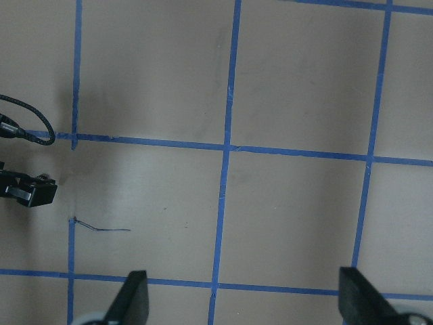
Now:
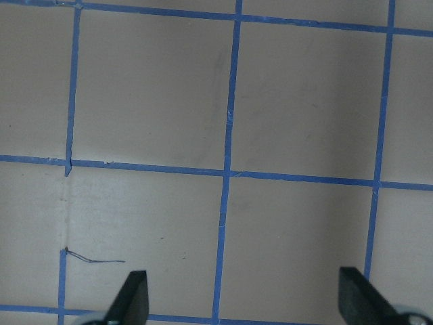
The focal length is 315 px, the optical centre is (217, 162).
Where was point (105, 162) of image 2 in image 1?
[109, 136]
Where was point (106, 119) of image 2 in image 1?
[110, 94]
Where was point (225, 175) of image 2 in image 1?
[225, 149]
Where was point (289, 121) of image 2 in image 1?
[287, 97]
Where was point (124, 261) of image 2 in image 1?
[130, 230]
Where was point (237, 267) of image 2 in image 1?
[235, 236]
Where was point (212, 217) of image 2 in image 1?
[213, 189]
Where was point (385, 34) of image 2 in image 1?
[384, 12]
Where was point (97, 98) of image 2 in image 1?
[101, 74]
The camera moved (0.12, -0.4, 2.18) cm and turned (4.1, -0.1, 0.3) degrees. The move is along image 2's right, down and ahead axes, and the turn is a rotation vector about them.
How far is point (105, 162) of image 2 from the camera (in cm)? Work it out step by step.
In image 1: (109, 136)
Lens distortion: small
Without the rotation = (109, 136) rotated by (-4.1, 0.1, -0.3) degrees = (110, 159)
Disparity in x = 110 − 105 = 5 px, too small to triangulate
Estimated depth ≈ 49.0 cm
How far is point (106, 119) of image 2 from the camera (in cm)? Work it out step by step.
In image 1: (110, 94)
Lens distortion: small
Without the rotation = (110, 94) rotated by (-4.1, 0.1, -0.3) degrees = (112, 118)
Disparity in x = 112 − 106 = 6 px, too small to triangulate
Estimated depth ≈ 48.5 cm
